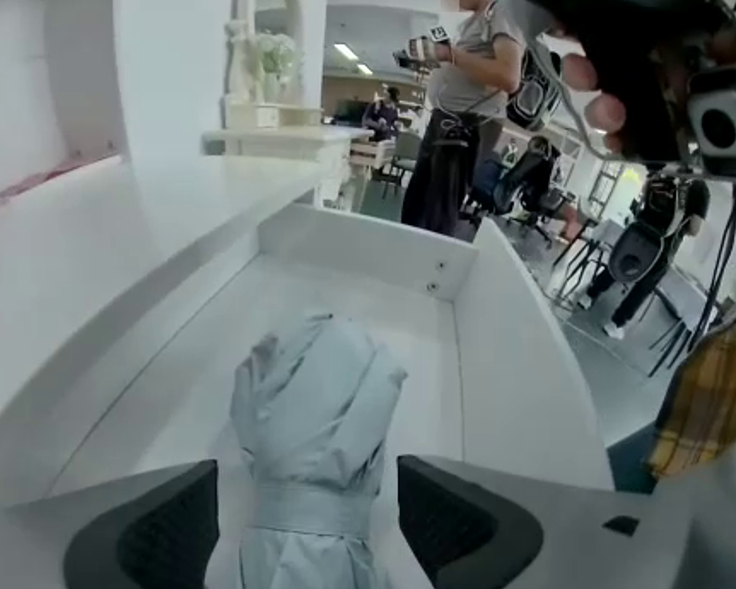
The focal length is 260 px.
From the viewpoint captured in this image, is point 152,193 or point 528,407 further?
point 152,193

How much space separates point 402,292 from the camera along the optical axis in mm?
350

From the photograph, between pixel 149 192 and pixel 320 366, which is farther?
pixel 149 192

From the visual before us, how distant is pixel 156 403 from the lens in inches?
5.78

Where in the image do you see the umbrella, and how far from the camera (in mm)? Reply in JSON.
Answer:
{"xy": [315, 465], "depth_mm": 91}

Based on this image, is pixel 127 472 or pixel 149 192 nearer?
pixel 127 472

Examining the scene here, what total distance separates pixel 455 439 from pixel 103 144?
27.03 inches

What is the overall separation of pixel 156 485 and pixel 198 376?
0.165m

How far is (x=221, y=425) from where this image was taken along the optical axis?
15.3cm

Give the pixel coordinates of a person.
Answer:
(458, 108)

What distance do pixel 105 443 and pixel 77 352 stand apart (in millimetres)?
141

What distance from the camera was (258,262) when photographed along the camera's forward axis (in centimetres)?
34.1

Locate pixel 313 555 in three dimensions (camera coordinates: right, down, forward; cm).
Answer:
(-1.5, 9.6, 6.5)

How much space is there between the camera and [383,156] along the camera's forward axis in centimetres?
134.4

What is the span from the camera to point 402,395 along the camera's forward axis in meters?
0.221

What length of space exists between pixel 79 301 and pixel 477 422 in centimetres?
26.1

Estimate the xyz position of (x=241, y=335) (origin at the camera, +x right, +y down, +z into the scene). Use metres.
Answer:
(-0.123, 0.038, 0.229)

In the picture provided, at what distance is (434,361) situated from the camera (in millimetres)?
264

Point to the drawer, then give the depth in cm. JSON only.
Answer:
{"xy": [509, 362], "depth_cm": 18.2}

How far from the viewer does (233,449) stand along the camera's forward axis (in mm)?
142
